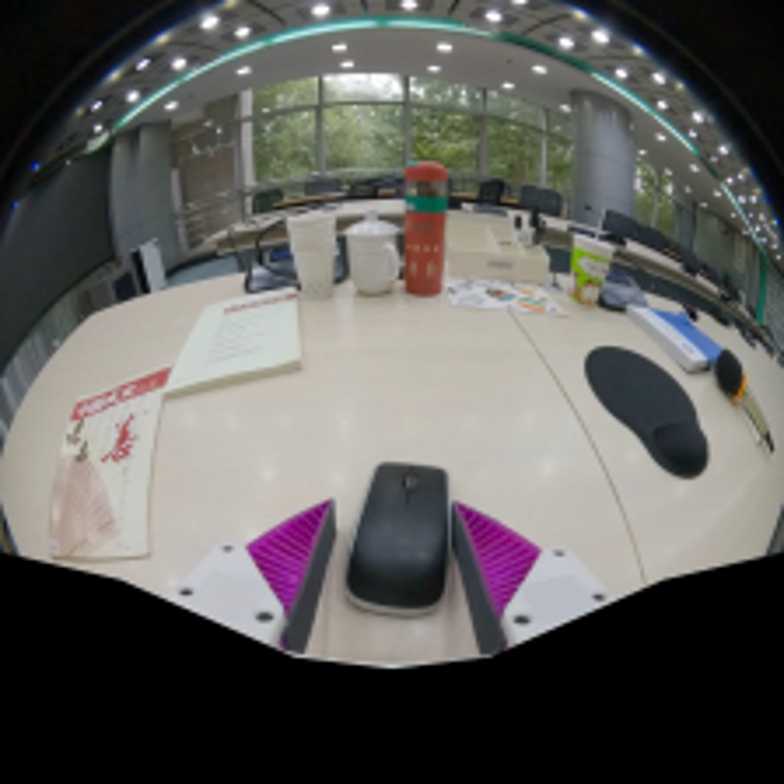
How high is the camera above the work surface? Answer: ~197 mm
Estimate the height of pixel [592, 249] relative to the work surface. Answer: ~122 mm
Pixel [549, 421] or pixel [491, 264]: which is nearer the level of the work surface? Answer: pixel [549, 421]
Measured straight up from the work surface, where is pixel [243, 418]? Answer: ~0 mm
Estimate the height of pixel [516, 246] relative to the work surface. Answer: ~67 mm
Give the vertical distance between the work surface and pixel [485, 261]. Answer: ~38 mm
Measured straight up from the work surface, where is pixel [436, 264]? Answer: ~54 mm
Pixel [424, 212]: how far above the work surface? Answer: ~140 mm
